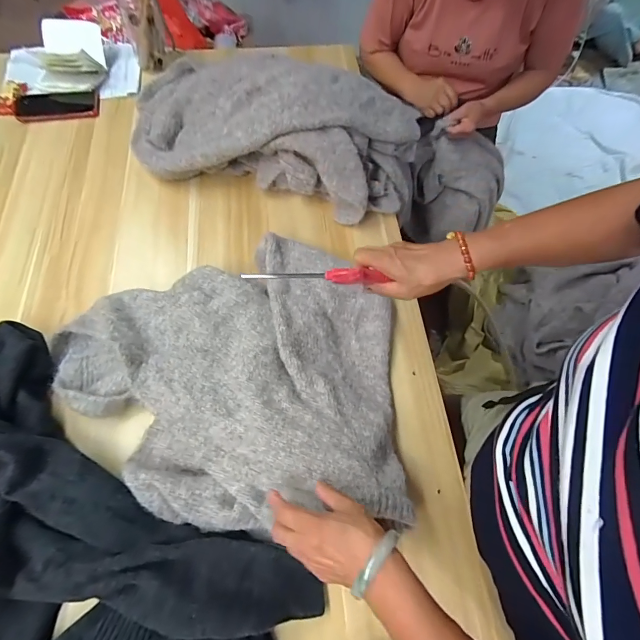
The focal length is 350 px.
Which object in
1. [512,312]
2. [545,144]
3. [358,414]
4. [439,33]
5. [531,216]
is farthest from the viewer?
[545,144]

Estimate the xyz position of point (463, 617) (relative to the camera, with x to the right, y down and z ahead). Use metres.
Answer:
(0.179, 0.371, 0.439)

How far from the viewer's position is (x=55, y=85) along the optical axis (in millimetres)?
794

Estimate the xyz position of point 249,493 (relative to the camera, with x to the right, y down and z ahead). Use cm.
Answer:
(-9.2, 22.5, 45.8)

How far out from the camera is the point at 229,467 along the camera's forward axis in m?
0.468

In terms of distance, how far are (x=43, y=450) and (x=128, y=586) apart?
19.9 centimetres

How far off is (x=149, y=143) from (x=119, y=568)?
0.729m

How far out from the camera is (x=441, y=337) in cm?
138.8

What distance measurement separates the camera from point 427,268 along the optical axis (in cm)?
41.2

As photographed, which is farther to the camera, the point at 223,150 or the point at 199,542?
the point at 223,150

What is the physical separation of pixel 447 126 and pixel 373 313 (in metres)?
0.525

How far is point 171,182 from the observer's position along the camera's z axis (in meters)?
0.707

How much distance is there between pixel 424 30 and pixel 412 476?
0.887 m

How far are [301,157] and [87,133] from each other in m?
0.477

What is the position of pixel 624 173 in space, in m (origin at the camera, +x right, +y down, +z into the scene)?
(1.491, -0.718, 1.724)

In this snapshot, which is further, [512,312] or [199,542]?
[512,312]

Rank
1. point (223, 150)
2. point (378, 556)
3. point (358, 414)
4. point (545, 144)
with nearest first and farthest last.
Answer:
point (378, 556) < point (358, 414) < point (223, 150) < point (545, 144)

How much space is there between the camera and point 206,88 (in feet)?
2.309

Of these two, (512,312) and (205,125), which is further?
(512,312)

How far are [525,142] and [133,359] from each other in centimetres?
200.0

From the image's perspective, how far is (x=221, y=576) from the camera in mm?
413

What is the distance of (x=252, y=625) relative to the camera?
0.394 meters

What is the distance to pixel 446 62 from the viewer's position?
78.5cm
